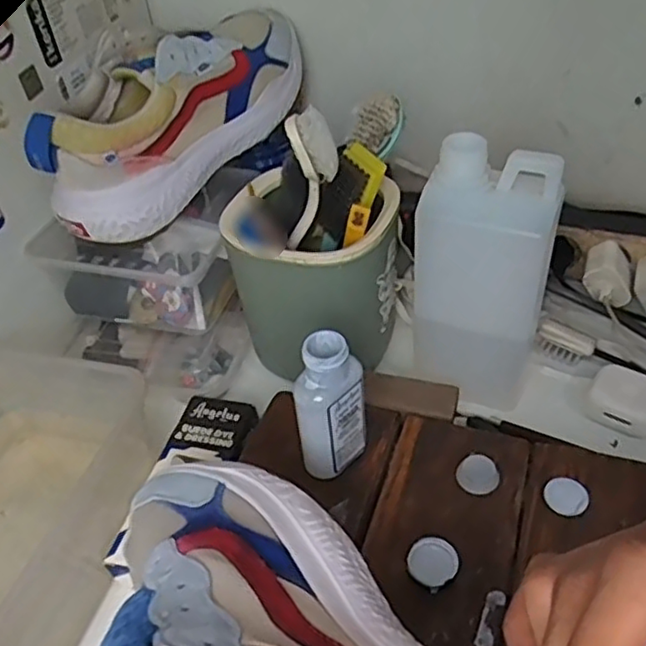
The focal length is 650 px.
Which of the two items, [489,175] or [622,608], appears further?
[489,175]

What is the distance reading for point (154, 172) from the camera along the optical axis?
1.676ft

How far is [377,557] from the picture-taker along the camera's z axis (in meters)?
0.390

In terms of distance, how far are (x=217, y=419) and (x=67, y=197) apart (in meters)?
0.202

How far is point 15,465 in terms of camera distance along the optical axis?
0.496m

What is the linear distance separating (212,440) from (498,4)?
1.515 feet

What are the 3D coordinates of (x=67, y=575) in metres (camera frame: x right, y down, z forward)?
(-0.158, 0.157, 0.405)

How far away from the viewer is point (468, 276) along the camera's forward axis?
43.6cm

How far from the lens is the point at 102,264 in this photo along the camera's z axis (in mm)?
527

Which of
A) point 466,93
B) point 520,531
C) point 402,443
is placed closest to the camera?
point 520,531

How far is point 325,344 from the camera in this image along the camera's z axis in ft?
1.282

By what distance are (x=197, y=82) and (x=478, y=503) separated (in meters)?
0.391

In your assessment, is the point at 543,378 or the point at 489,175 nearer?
the point at 489,175

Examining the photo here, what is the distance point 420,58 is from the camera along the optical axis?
65.0 cm

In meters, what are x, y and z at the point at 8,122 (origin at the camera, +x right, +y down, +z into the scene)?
(-0.244, -0.156, 0.516)

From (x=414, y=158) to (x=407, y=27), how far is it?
0.136 meters

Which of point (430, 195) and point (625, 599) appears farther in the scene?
point (430, 195)

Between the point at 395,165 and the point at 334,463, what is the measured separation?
406 mm

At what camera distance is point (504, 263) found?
16.36 inches

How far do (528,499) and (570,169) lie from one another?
0.423 metres

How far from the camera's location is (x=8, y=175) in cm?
52.1

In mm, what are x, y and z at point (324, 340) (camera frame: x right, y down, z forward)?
(1, 11, 390)

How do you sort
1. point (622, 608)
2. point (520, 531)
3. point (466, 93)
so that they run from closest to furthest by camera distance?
1. point (622, 608)
2. point (520, 531)
3. point (466, 93)
